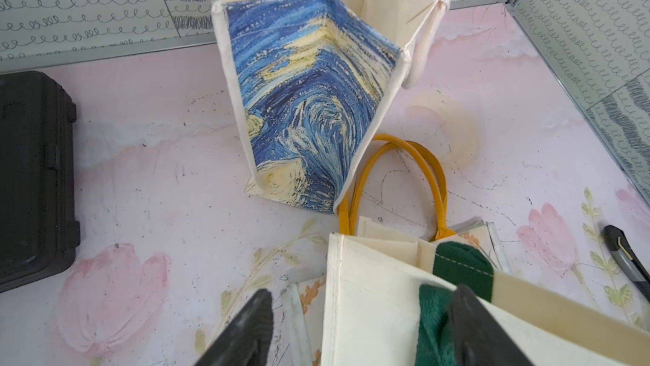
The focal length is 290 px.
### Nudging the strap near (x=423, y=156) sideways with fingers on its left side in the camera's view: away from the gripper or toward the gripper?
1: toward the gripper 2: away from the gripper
2

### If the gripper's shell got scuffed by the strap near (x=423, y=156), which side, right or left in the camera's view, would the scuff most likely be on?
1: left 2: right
2

